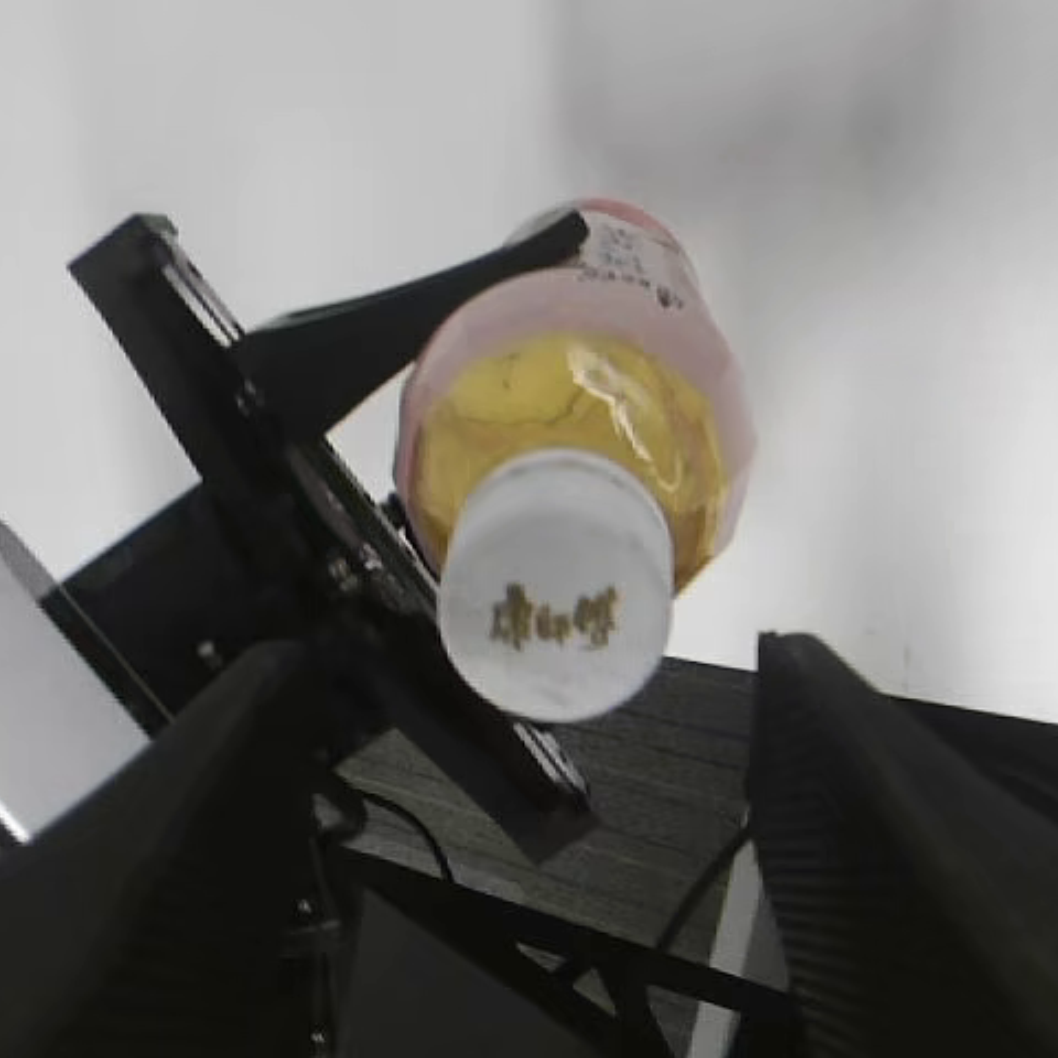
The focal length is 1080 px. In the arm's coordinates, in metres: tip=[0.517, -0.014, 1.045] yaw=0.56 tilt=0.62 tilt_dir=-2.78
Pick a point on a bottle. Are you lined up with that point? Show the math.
Bottle: at (585, 430)
Spot straight below the gripper: (580, 680)
Error right in the picture: about -0.015 m
Error up in the picture: about 0.023 m
Picture right, in the arm's axes = (cos(yaw), sin(yaw)) = (cos(0.56), sin(0.56)) = (0.847, 0.531)
Picture up, in the arm's axes = (-sin(yaw), cos(yaw)) = (-0.531, 0.847)
Move = error right * picture right + error up * picture up = -0.015 * (0.847, 0.531) + 0.023 * (-0.531, 0.847) = (-0.025, 0.012) m
Target = tip + move = (0.517, -0.014) + (-0.025, 0.012) = (0.492, -0.002) m
Distance to move = sqrt((-0.025)^2 + 0.012^2) = 0.028 m
Lined up (within 0.02 m)? 0.028 >= 0.02, so no
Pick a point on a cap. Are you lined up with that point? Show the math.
Cap: at (558, 587)
Spot straight below the gripper: (580, 680)
Error right in the picture: about -0.003 m
Error up in the picture: about 0.012 m
Picture right, in the arm's axes = (cos(yaw), sin(yaw)) = (cos(0.56), sin(0.56)) = (0.847, 0.531)
Picture up, in the arm's axes = (-sin(yaw), cos(yaw)) = (-0.531, 0.847)
Move = error right * picture right + error up * picture up = -0.003 * (0.847, 0.531) + 0.012 * (-0.531, 0.847) = (-0.009, 0.009) m
Target = tip + move = (0.517, -0.014) + (-0.009, 0.009) = (0.508, -0.005) m
Distance to move = sqrt((-0.009)^2 + 0.009^2) = 0.013 m
Lined up (within 0.02 m)? 0.013 < 0.02, so yes
